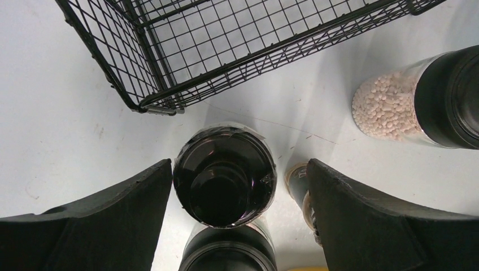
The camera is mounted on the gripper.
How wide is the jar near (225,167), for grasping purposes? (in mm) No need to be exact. 54
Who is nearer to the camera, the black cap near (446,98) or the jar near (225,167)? jar
